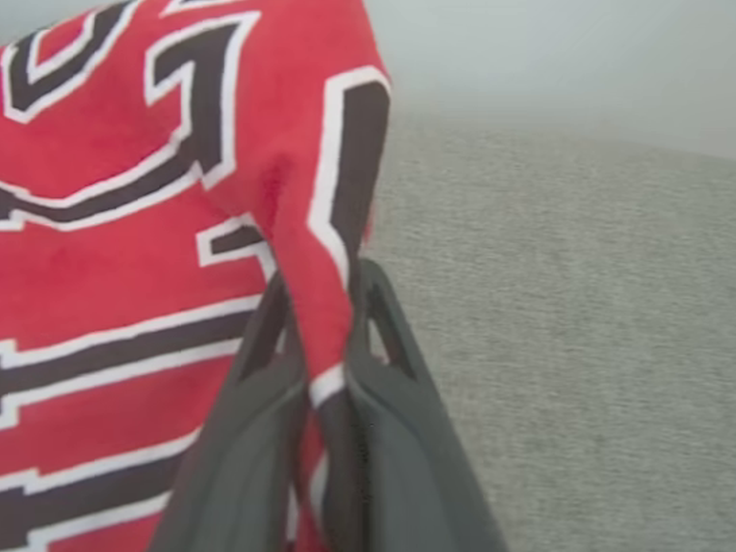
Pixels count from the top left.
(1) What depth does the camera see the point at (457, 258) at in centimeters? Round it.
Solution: 20
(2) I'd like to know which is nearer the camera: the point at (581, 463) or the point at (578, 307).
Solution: point at (581, 463)
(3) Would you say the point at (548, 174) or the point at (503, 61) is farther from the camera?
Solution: point at (503, 61)
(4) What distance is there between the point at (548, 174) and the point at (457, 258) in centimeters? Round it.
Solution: 6
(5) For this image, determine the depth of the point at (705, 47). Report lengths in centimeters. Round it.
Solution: 38
